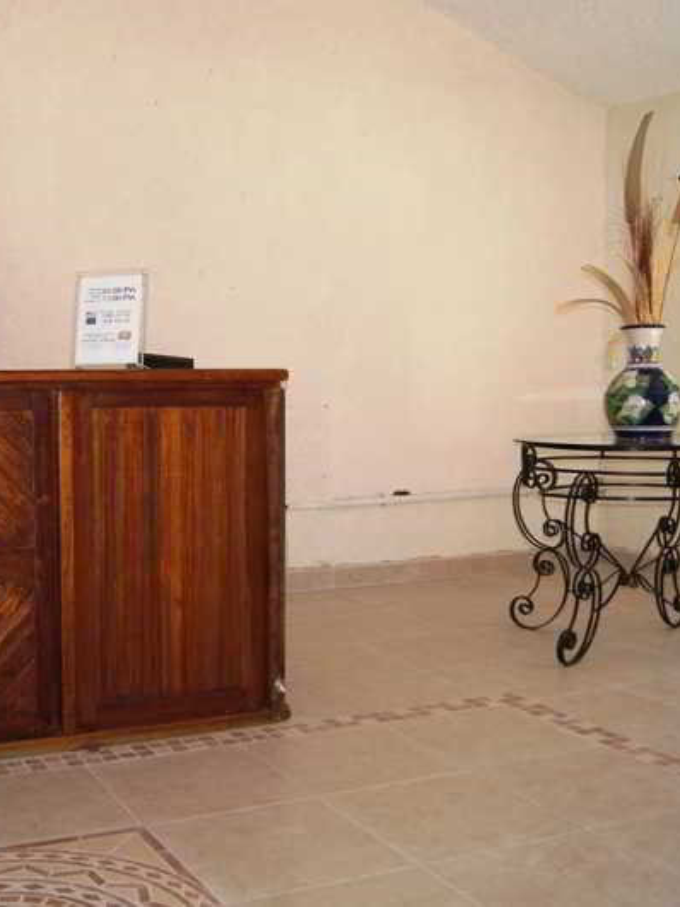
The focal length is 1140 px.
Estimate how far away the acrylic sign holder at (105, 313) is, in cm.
353.1
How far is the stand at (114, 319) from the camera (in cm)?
353.1
